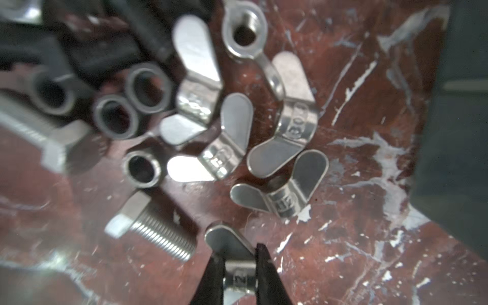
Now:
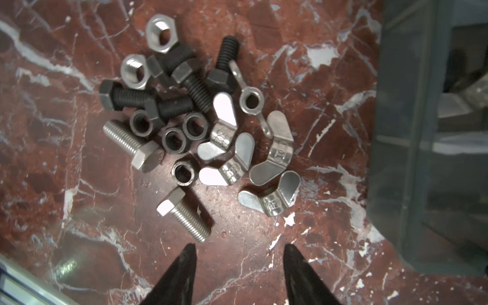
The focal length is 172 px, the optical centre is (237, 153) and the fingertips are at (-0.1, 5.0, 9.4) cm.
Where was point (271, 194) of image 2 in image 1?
[282, 188]
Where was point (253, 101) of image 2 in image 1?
[248, 31]
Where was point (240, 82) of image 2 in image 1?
out of view
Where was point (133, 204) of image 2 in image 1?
[78, 218]
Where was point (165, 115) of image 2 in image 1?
[91, 72]
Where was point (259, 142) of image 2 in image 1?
[258, 109]
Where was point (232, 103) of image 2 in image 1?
[209, 39]
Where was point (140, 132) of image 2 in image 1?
[53, 108]
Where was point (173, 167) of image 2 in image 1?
[125, 161]
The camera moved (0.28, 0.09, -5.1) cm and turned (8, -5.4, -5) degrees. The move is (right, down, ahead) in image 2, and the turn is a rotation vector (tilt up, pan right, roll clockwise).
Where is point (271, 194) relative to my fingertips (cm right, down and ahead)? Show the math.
Same point in image 1: (282, 188)
Lens distortion: small
With the camera's turn undone = (282, 188) rotated by (-8, 5.4, 5) degrees = (298, 220)
Parallax in x = 298 − 271 = 27 px
Pixels from centre = 298 − 237 = 61 px
Depth = (focal length × move right − pixels from centre × move ahead) / parallax = (172 × 0.28 − 61 × (-5.1)) / 27 = (48.16 − (-311.1)) / 27 = 359.26 / 27 = 13.3 cm
Right of the camera ≈ 2.6 cm
Down from the camera ≈ 3.0 cm
Offset = (right, down, depth) − fingertips = (2.6, 3.0, 13.3) − (-0.1, 5.0, 9.4) = (2.7, -2.0, 3.9) cm
If I closed now, would that point be between the fingertips? no
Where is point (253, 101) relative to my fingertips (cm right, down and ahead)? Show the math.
Same point in image 1: (248, 31)
Lens distortion: small
With the camera's turn undone = (248, 31) rotated by (-8, 5.4, 5) degrees = (272, 65)
Parallax in y = 65 − 101 = -36 px
Pixels from centre = 65 − 153 = -88 px
Depth = (focal length × move down − pixels from centre × move ahead) / parallax = (172 × 0.09 − (-88) × (-5.1)) / (-36) = (15.48 − 448.8) / (-36) = -433.32 / (-36) = 12.0 cm
Right of the camera ≈ 1.1 cm
Down from the camera ≈ -3.4 cm
Offset = (right, down, depth) − fingertips = (1.1, -3.4, 12.0) − (-0.1, 5.0, 9.4) = (1.2, -8.4, 2.6) cm
If I closed now, would that point be between the fingertips? no
